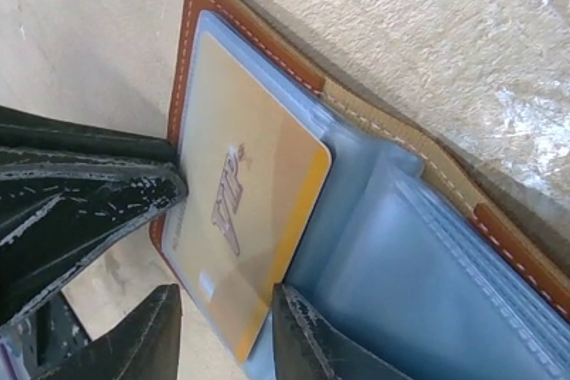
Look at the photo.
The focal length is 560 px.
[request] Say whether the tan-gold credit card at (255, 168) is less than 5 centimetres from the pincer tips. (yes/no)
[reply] yes
